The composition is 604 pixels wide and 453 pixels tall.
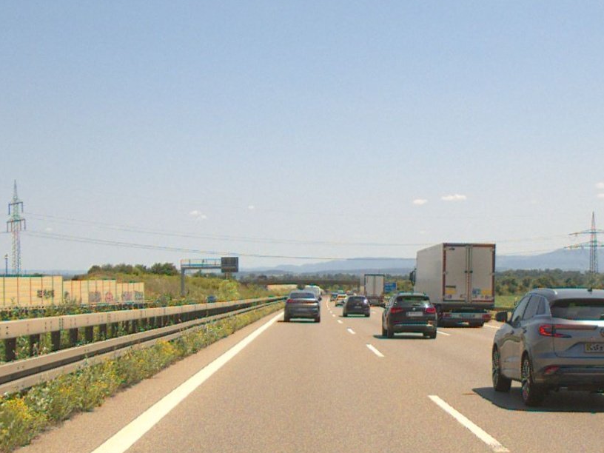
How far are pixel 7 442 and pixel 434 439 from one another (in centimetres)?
449

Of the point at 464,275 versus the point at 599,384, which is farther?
the point at 464,275

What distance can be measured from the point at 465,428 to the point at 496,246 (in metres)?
44.4

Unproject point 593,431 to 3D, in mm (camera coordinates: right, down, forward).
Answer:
(3469, 2323, 14074)

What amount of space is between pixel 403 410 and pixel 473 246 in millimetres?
42327

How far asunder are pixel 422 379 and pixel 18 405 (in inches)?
447

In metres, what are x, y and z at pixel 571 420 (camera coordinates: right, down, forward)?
(3.37, 2.31, 14.73)

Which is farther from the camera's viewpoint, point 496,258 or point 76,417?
point 496,258

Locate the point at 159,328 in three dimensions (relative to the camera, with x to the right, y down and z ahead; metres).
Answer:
(-3.35, 2.30, 28.19)

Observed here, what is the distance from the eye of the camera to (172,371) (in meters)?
23.2

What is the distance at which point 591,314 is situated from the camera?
14642 millimetres

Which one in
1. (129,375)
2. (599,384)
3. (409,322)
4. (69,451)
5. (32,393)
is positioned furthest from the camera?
(409,322)

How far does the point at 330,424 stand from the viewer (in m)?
14.1

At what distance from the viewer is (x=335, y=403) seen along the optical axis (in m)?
16.8

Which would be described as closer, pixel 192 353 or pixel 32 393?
pixel 32 393

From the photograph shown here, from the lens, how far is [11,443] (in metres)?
11.3

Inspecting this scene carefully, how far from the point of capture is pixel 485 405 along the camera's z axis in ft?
54.6

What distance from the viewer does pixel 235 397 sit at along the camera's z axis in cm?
1761

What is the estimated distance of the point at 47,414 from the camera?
512 inches

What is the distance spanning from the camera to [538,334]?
16.7 m

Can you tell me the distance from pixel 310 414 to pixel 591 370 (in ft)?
11.7

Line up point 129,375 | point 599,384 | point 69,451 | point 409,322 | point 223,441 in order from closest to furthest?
point 69,451
point 223,441
point 599,384
point 129,375
point 409,322

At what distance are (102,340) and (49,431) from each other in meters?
7.61
